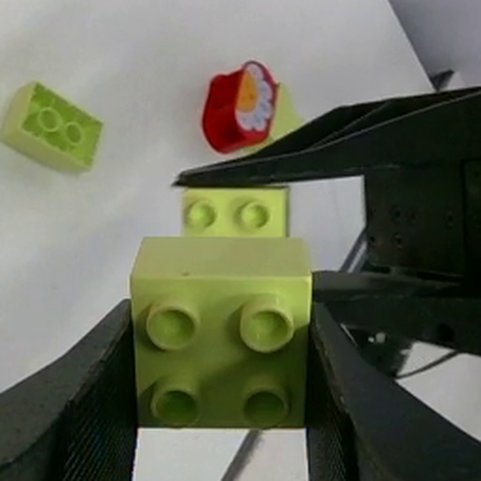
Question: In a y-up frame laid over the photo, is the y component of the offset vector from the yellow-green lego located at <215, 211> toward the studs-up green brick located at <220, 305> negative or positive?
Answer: Negative.

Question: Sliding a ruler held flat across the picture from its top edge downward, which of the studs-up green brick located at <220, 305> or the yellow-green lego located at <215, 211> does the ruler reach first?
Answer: The yellow-green lego.

